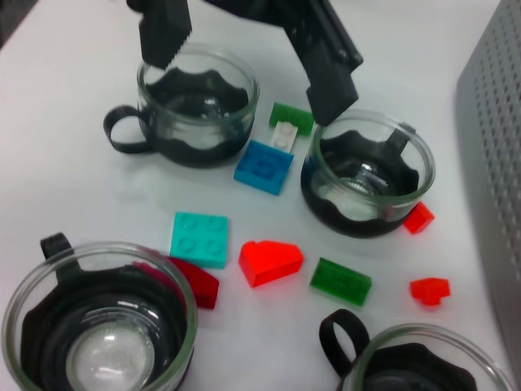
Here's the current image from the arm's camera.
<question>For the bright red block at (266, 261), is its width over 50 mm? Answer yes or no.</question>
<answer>No</answer>
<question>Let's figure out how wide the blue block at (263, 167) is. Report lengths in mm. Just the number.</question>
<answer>31</answer>
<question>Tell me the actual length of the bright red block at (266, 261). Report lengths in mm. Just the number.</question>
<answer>34</answer>
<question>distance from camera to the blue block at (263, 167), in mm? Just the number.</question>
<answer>321</answer>
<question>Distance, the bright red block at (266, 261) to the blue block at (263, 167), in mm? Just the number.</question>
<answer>73</answer>
